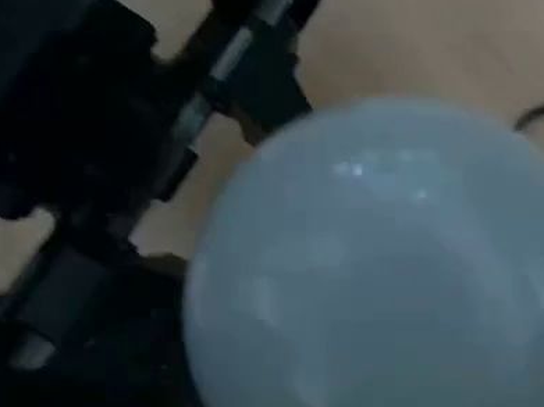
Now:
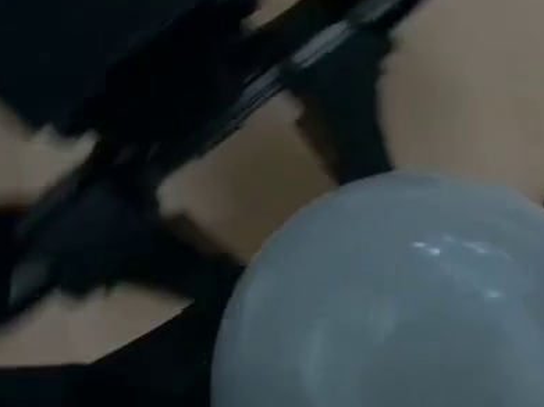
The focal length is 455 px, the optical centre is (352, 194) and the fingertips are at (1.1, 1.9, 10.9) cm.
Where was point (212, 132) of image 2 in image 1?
[165, 168]
